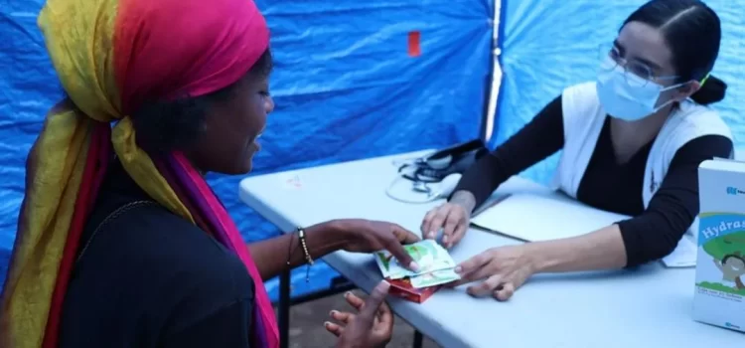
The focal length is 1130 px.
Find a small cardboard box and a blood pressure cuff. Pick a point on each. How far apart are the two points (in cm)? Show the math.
Small cardboard box: pixel (410, 290), depth ≈ 162.9 cm
Blood pressure cuff: pixel (444, 162), depth ≈ 219.4 cm
Offset in the image plane ≈ 20.8 cm
Depth offset = 219.4 - 162.9 = 56.5 cm
Distance = √(offset in the image plane² + depth offset²) = √(20.8² + 56.5²) = 60.2 cm
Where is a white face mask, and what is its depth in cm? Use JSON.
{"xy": [628, 92], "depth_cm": 189.9}
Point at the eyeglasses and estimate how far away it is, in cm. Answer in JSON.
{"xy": [629, 67], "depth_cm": 189.8}
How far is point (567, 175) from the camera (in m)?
2.053
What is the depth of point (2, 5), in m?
2.187
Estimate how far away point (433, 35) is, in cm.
288.9
